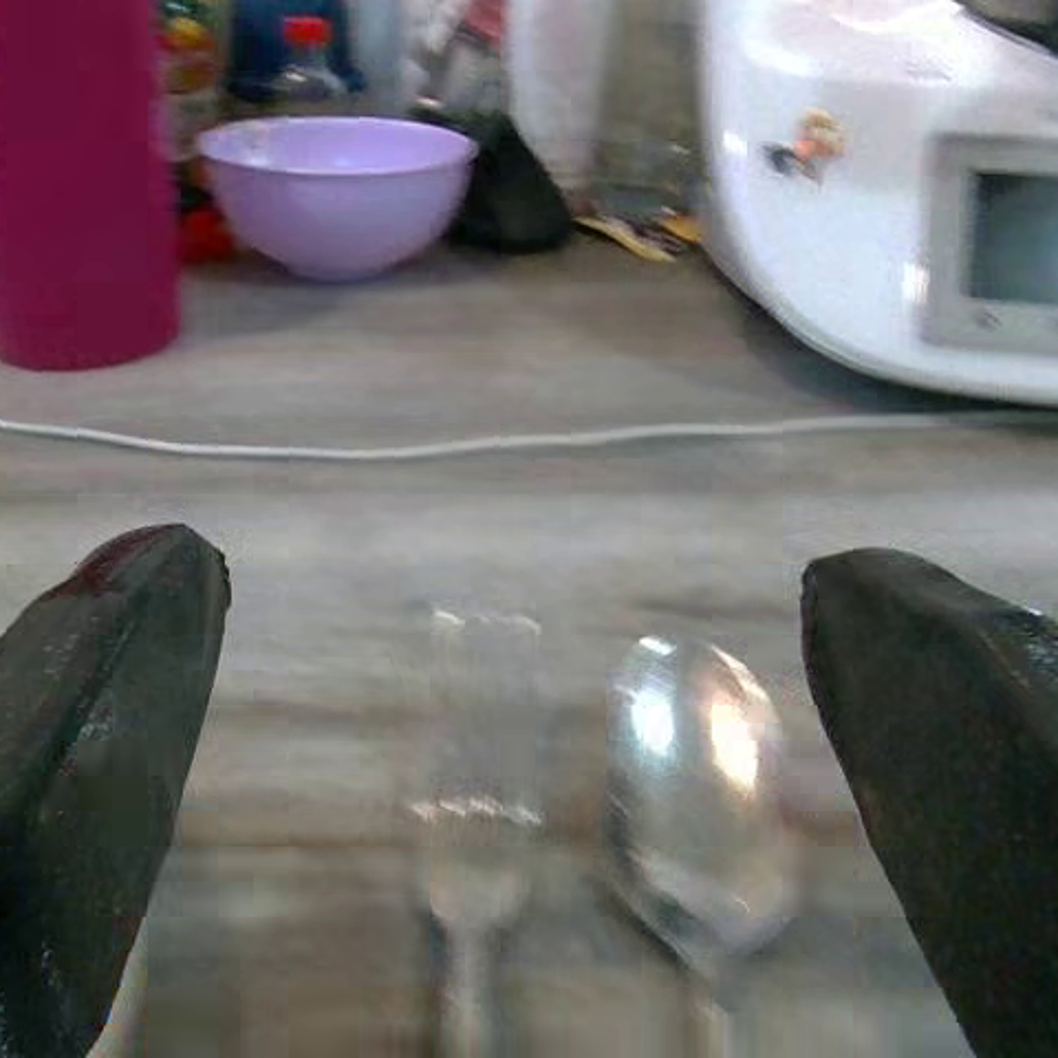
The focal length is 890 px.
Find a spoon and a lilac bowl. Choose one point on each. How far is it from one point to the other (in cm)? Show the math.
Spoon: pixel (702, 849), depth ≈ 16.2 cm
Lilac bowl: pixel (333, 197), depth ≈ 41.2 cm
Offset across the image ≈ 22.9 cm
Depth offset = 41.2 - 16.2 = 25.0 cm
Total distance = √(offset across the image² + depth offset²) = √(22.9² + 25.0²) = 33.9 cm
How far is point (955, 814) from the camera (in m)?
0.07
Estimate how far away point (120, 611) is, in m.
0.07
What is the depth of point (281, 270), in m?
0.48
